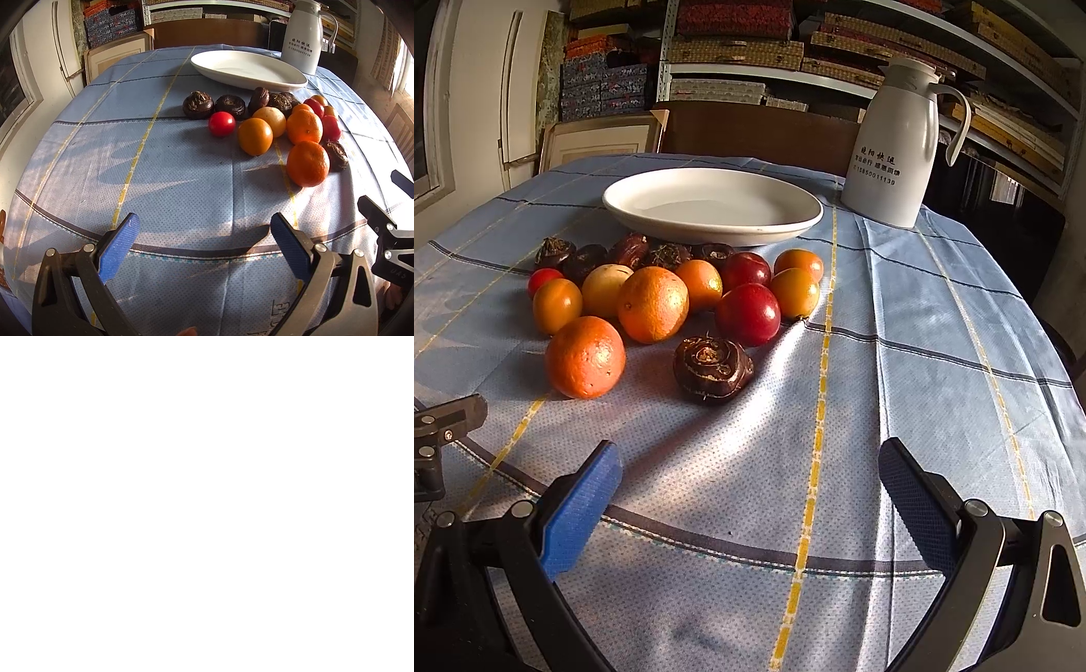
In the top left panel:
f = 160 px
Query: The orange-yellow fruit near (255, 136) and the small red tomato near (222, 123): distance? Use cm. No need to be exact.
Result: 4 cm
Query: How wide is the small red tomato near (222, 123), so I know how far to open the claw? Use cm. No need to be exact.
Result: 3 cm
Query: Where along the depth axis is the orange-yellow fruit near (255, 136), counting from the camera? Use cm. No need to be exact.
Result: 14 cm
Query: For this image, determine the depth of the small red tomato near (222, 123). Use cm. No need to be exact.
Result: 16 cm
